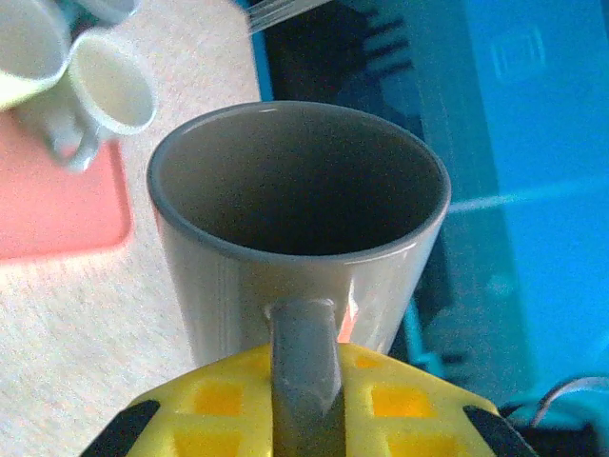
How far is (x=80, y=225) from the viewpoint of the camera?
36.0cm

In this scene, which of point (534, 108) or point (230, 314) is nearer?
point (230, 314)

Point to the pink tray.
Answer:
(57, 214)

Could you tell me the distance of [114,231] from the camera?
0.393 metres

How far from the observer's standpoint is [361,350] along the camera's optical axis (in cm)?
8.4

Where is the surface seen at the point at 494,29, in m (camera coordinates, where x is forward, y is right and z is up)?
(0.655, 0.339, 0.355)

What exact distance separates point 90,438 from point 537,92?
2.580 ft

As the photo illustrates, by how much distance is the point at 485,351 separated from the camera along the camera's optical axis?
67.7 cm

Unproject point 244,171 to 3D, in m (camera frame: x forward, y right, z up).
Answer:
(0.131, -0.021, 0.020)

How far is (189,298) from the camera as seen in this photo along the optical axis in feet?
0.313

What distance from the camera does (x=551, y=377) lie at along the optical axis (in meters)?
0.631

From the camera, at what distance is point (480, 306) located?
676 millimetres

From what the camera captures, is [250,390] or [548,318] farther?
[548,318]

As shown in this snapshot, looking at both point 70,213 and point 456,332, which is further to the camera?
point 456,332

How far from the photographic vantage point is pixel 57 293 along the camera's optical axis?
1.088 ft

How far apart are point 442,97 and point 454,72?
1.88 inches

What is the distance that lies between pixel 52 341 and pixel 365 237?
31.9cm

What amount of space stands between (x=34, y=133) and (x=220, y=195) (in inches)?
11.67
